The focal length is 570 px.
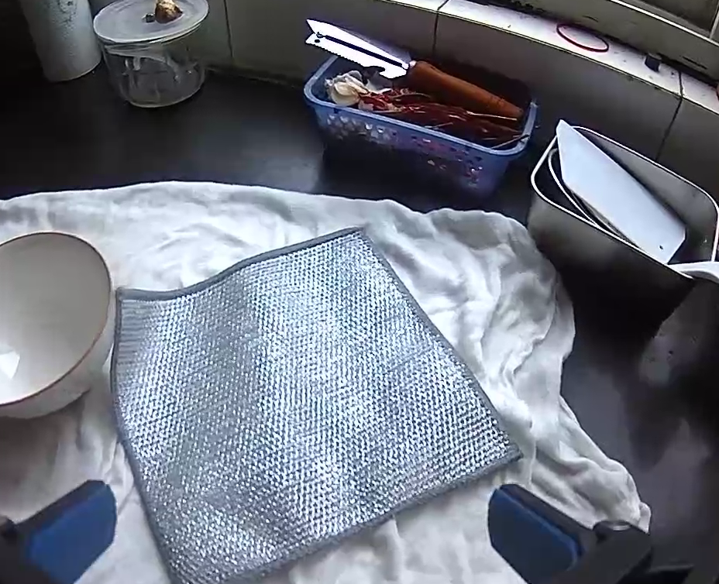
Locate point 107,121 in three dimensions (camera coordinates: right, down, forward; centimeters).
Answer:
(-22.9, -16.3, 48.5)

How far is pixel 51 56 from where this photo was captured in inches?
20.32

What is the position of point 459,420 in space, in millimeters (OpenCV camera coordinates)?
(55, 69, 305)

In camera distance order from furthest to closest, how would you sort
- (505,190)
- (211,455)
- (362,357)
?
(505,190) → (362,357) → (211,455)

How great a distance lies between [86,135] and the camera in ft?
1.555

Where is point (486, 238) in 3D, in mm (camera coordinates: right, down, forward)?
(86, -37, 388)

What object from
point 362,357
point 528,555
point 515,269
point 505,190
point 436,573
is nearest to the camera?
point 528,555

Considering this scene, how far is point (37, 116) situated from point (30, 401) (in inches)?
14.75

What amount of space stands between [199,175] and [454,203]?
19.7cm

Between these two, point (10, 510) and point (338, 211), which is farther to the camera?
point (338, 211)

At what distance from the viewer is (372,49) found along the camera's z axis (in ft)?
1.500

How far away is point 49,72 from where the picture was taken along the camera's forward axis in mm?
532

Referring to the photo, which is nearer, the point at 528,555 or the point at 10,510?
the point at 528,555

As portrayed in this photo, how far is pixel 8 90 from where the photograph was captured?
53.2 cm

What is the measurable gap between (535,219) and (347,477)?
0.684 feet

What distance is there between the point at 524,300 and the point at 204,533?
237mm

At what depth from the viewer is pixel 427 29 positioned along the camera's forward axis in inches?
17.40

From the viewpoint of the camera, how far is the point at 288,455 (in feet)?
0.951

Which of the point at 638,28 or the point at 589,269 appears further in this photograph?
the point at 638,28

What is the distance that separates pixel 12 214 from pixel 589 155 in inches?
17.35

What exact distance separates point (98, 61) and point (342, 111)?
33.5 centimetres

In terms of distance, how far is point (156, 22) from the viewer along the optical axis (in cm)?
44.6

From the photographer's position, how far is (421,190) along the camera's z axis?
0.433 meters
